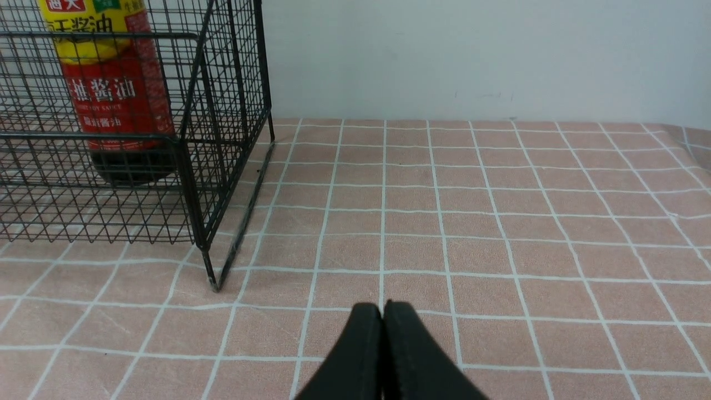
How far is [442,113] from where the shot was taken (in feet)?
2.09

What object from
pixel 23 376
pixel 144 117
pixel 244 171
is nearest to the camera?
pixel 23 376

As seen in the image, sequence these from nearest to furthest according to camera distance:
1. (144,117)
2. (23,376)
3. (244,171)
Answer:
(23,376) < (144,117) < (244,171)

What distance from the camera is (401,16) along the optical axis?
0.57m

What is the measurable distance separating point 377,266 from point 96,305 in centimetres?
20.5

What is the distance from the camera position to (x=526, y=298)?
1.215ft

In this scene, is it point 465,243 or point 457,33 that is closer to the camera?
point 465,243

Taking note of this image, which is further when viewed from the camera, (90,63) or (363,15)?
(363,15)

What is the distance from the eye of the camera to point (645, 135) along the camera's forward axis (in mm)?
601

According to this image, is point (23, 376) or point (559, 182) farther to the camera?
point (559, 182)

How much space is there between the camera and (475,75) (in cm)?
60.7

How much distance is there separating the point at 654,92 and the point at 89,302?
0.64m

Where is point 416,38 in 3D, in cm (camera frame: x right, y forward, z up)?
(7.0, 58.0, 19.2)

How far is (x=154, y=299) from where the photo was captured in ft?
1.19

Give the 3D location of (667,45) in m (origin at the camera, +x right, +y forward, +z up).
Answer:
(0.360, 0.582, 0.183)

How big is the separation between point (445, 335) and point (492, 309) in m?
0.05

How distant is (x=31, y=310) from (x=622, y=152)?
0.58 meters

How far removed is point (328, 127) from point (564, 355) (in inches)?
20.89

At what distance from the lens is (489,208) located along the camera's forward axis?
1.538 ft

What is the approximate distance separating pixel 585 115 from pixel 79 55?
55.9 cm

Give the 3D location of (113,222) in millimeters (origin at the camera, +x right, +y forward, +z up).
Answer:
(-205, 427, -15)

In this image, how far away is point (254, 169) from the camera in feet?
1.70

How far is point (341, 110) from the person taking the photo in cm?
63.7
